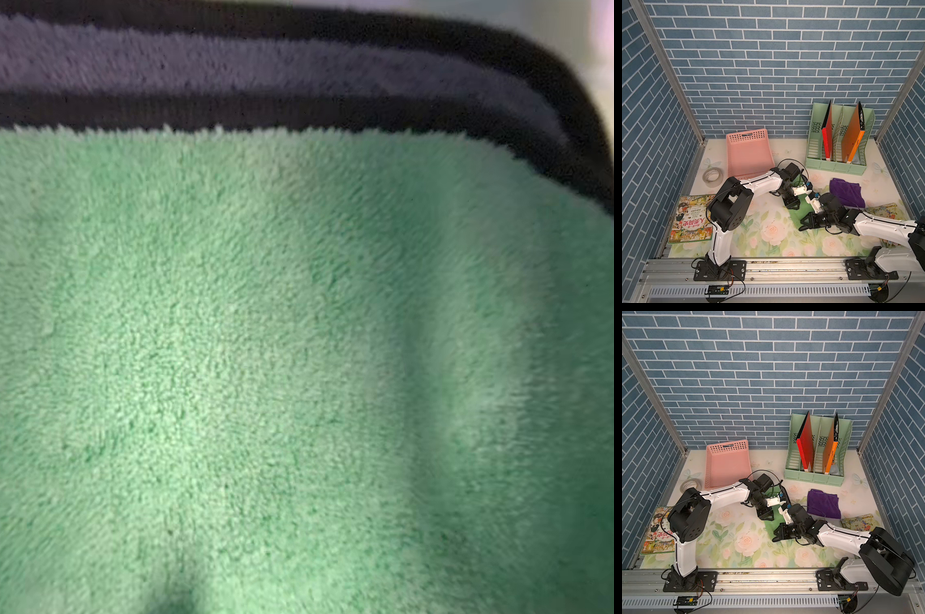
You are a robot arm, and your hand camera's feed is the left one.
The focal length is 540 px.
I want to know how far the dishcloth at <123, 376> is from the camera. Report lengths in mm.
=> 99 millimetres
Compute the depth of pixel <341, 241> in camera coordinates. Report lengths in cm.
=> 12.2 centimetres
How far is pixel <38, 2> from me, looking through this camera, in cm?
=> 9.4 centimetres
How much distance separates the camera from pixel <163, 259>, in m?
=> 0.104 metres
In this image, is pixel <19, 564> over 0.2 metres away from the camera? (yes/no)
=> No
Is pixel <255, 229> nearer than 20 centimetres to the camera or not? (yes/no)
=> Yes
